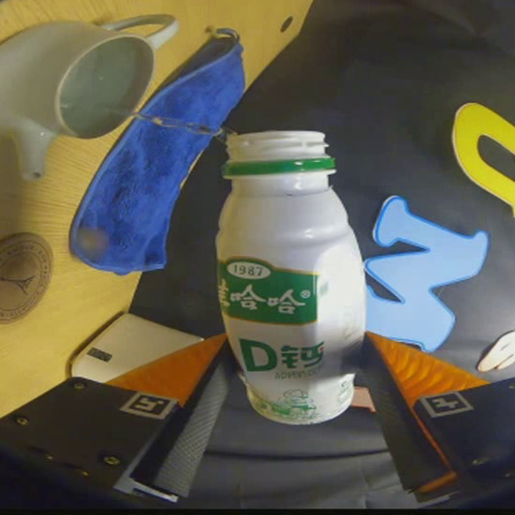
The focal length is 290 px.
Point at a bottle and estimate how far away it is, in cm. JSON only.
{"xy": [291, 266], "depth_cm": 9.3}
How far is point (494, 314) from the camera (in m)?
0.57
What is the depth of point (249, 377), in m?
0.12
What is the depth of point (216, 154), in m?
0.51
